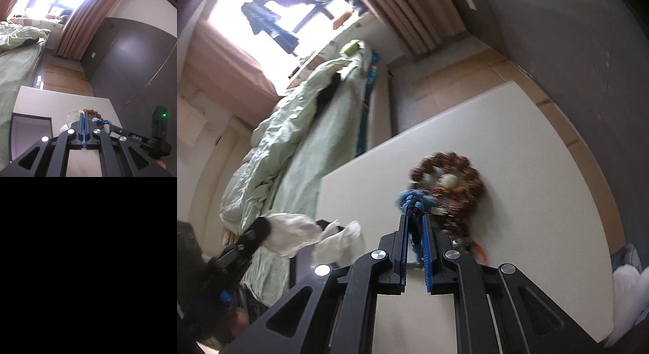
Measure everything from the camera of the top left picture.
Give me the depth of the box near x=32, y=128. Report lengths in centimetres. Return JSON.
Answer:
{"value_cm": 17.5}
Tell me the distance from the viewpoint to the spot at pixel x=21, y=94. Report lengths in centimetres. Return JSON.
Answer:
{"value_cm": 22.7}
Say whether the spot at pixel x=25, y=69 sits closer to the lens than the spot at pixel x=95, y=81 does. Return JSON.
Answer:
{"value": true}
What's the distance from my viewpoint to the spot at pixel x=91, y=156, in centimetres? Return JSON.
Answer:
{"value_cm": 19.8}
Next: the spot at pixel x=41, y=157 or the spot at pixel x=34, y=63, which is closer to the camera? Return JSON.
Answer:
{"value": "spot at pixel x=41, y=157"}
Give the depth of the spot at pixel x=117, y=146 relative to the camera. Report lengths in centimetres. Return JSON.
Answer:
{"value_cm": 6.1}
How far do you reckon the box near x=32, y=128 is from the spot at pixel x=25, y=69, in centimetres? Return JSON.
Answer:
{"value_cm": 31.3}
